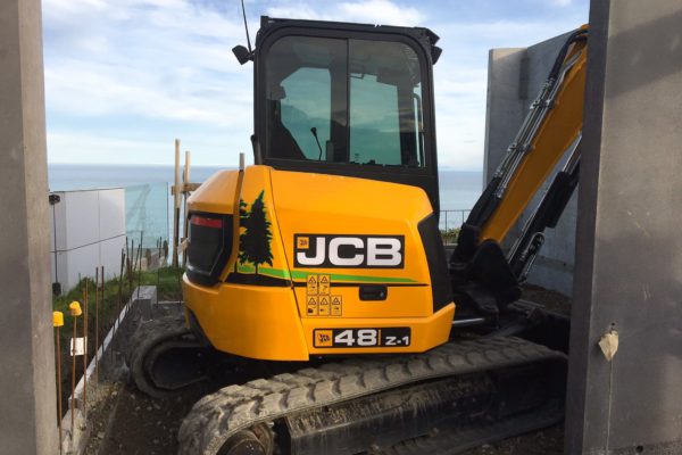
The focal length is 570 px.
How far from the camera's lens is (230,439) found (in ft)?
10.1

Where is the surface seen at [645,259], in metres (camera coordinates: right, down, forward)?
(1.63, 0.17, 3.07)

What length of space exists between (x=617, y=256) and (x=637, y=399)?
0.81 m

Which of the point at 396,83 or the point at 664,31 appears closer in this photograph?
the point at 664,31

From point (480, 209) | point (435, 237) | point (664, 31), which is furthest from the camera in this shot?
point (480, 209)

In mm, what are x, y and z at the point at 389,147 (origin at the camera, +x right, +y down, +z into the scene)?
(311, -516, 3697)

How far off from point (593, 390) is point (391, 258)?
1.29m

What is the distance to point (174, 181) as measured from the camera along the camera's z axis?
10695mm

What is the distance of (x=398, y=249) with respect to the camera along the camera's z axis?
10.9 feet

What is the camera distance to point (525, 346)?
3900 mm

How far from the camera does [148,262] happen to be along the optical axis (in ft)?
33.8

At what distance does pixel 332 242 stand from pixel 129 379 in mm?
2356

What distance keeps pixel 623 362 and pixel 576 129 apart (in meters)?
1.91

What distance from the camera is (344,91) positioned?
3602 millimetres

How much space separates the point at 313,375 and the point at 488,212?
191 cm

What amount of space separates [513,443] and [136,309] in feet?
12.4

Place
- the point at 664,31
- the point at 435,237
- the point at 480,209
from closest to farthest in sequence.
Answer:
1. the point at 664,31
2. the point at 435,237
3. the point at 480,209

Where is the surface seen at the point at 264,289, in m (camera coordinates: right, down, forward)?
(-0.43, 0.35, 3.21)

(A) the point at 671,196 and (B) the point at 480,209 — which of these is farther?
(B) the point at 480,209

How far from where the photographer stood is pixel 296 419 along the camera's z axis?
129 inches

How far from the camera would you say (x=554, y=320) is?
4.68 meters

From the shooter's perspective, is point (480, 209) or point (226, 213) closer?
point (226, 213)

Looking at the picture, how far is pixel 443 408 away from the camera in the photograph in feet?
12.0
